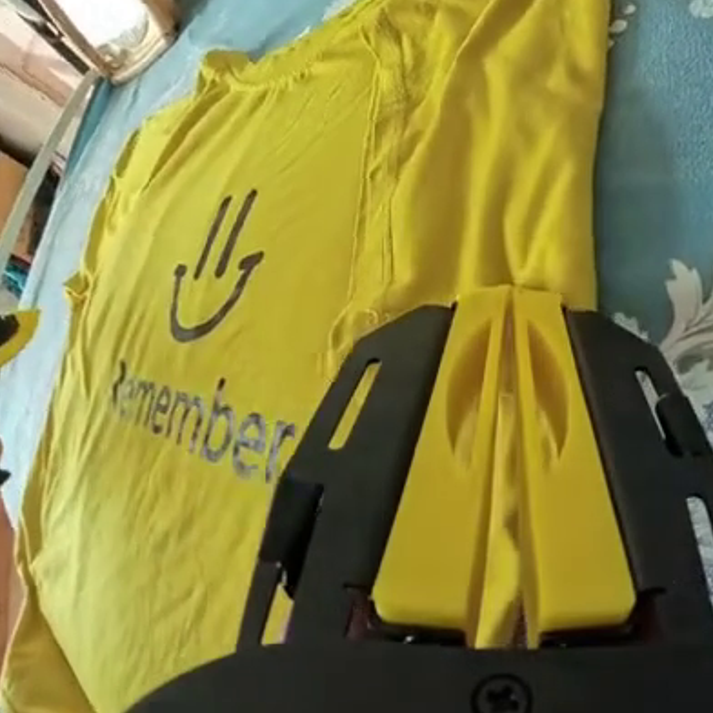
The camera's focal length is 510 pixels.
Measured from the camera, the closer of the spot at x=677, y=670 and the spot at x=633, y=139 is the spot at x=677, y=670.
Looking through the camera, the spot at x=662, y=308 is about 202 millimetres away.
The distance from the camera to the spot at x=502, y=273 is 255 millimetres.
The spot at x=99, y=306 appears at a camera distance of 688 millimetres.
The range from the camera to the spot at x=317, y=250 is 385 millimetres.
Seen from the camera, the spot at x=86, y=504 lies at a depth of 584 millimetres.
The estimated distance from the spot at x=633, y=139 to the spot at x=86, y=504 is 667 millimetres.
